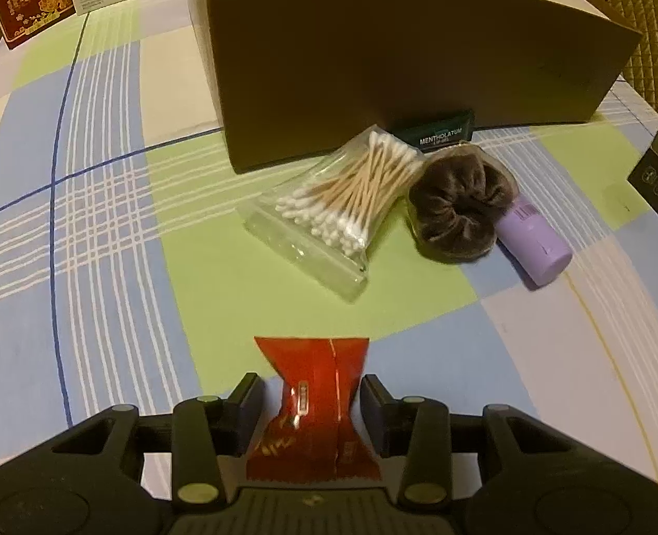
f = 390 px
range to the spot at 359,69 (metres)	0.18
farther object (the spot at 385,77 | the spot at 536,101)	spot at 536,101
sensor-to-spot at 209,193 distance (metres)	0.22
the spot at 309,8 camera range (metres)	0.14
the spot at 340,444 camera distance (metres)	0.14
